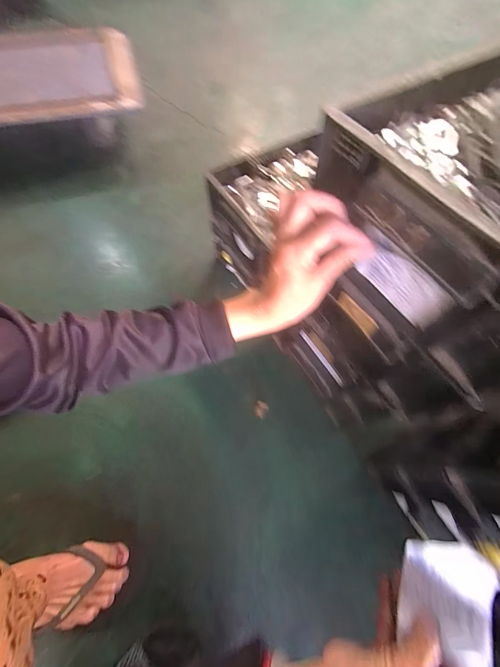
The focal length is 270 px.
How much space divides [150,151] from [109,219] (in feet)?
0.984

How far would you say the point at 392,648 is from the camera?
0.207 meters

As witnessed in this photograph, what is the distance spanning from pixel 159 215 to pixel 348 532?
81.4 centimetres

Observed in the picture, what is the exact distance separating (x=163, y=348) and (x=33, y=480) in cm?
42.2

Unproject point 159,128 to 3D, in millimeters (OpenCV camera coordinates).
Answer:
(-296, -672, 898)

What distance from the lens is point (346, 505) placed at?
0.490 meters

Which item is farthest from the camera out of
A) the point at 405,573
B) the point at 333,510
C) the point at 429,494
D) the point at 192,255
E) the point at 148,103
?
the point at 148,103

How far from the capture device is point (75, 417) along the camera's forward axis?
0.512 m

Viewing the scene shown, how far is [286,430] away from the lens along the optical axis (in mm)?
539

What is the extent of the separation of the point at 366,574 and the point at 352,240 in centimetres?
51.3

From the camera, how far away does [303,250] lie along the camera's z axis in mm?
230

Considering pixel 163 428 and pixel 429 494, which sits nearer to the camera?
pixel 429 494

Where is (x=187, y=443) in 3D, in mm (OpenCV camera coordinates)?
(-122, 212, 529)

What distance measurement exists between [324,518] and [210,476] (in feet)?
0.707

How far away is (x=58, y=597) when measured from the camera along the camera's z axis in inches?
14.99

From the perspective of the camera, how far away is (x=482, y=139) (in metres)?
0.220

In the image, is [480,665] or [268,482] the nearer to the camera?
[480,665]

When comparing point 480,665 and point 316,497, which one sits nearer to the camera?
point 480,665

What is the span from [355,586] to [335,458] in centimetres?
18.2

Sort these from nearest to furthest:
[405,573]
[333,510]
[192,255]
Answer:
[405,573] < [333,510] < [192,255]

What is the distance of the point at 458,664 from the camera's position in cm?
20.1

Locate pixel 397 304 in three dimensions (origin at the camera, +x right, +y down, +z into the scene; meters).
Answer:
(0.138, -0.028, 0.256)

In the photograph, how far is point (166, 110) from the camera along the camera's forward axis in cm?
94.6
